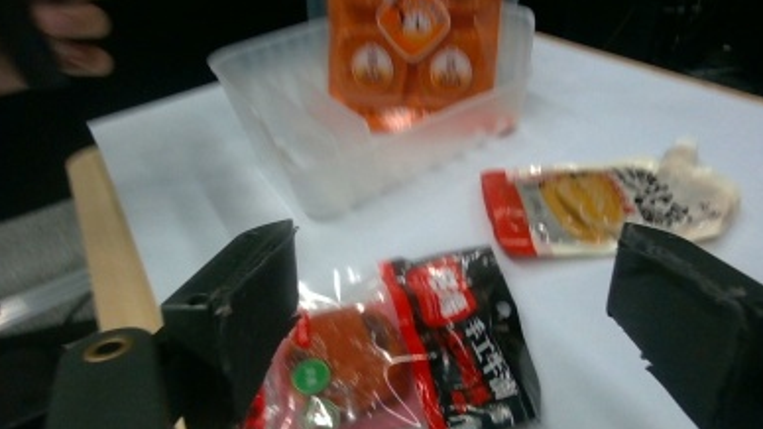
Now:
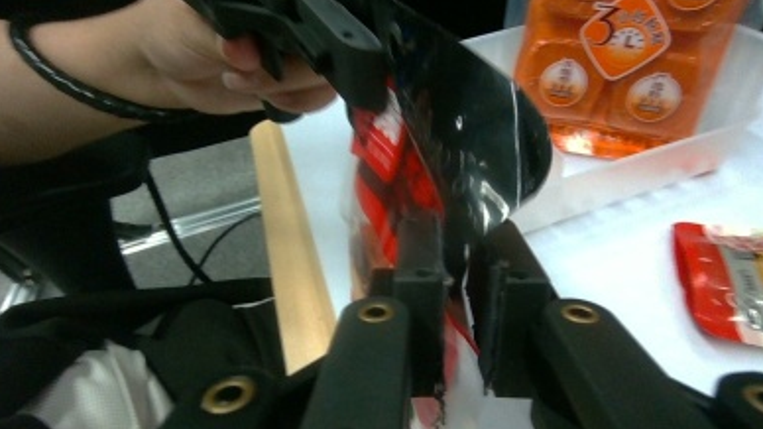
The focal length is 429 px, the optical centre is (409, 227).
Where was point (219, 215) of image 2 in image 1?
[72, 284]
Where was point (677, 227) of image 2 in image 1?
[483, 174]
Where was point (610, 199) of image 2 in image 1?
[428, 163]
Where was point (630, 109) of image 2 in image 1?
[435, 84]
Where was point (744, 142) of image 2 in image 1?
[532, 104]
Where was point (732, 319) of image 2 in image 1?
[528, 238]
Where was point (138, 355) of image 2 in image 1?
out of view
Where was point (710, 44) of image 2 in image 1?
[484, 20]
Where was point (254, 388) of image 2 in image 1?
on the gripper
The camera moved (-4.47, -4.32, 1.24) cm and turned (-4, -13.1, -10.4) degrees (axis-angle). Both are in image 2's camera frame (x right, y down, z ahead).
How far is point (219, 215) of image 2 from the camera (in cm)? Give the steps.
Same point in image 1: (72, 284)
Lens distortion: small
Corrected for the turn = (72, 284) rotated by (4, 13.1, 10.4) degrees = (207, 203)
Disparity in x = 207 - 219 = -12 px
Pixels from centre = 207 - 409 = -202 px
Depth = (focal length × move right - pixels from centre × move ahead) / disparity = (429 × (-4.47) - (-202) × 1.24) / (-12) = (-1917.63 - (-250.48)) / (-12) = -1667.15 / (-12) = 138.9 cm
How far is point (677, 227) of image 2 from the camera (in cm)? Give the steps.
Same point in image 1: (483, 174)
Lens distortion: small
Corrected for the turn = (483, 174) rotated by (4, 13.1, 10.4) degrees = (603, 163)
Disparity in x = 603 - 677 = -74 px
Pixels from centre = 603 - 409 = 194 px
Depth = (focal length × move right - pixels from centre × move ahead) / disparity = (429 × (-4.47) - 194 × 1.24) / (-74) = (-1917.63 - 240.56) / (-74) = -2158.19 / (-74) = 29.2 cm
